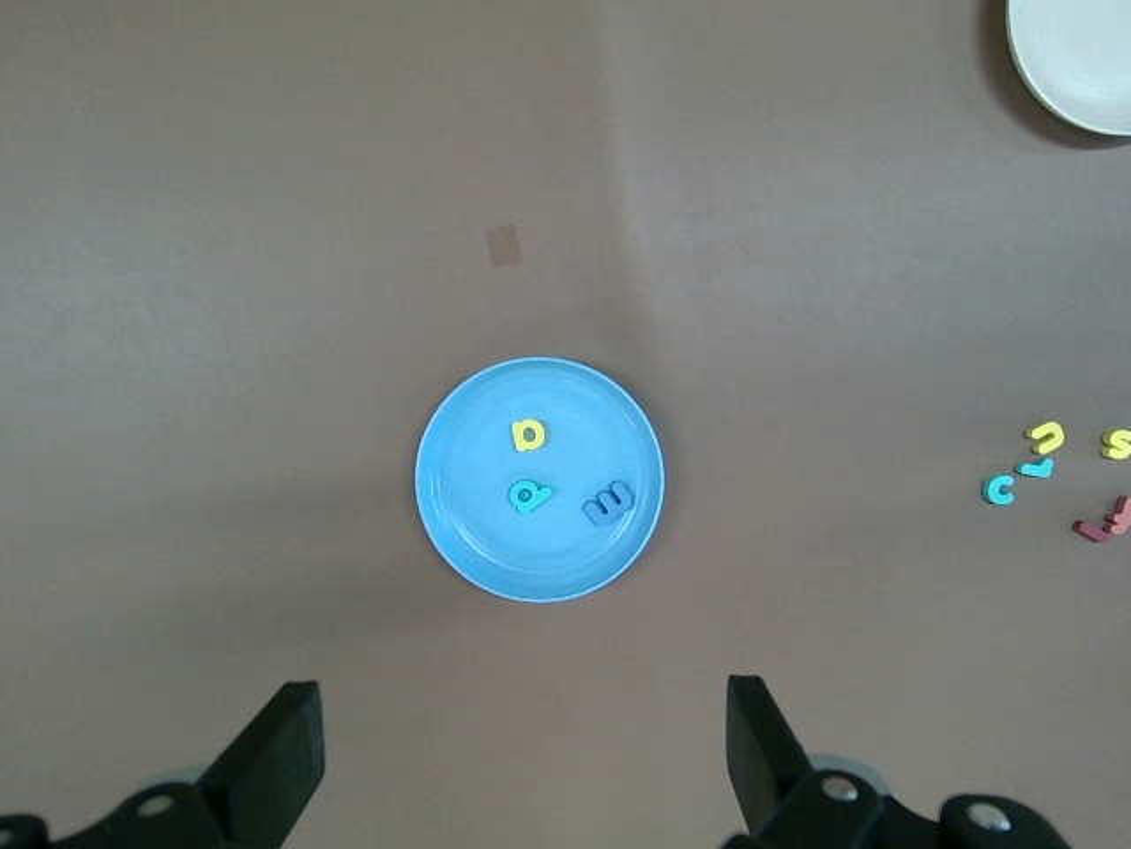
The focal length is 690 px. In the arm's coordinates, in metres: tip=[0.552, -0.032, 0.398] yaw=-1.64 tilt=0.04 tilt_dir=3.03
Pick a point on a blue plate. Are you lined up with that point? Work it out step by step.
Blue plate: at (539, 464)
Where the gripper would land: (559, 444)
Gap right in the picture: about -0.017 m
Gap up in the picture: about -0.015 m
Picture right, in the arm's axes = (cos(yaw), sin(yaw)) = (cos(-1.64), sin(-1.64)) = (-0.069, -0.998)
Picture up, in the arm's axes = (-sin(yaw), cos(yaw)) = (0.998, -0.069)
Move = gap right * picture right + gap up * picture up = -0.017 * (-0.069, -0.998) + (-0.015) * (0.998, -0.069) = (-0.014, 0.018) m
Target = tip + move = (0.552, -0.032) + (-0.014, 0.018) = (0.538, -0.014) m
Length of the move = sqrt((-0.014)^2 + 0.018^2) = 0.023 m
Lined up (within 0.02 m)? 0.023 >= 0.02, so no
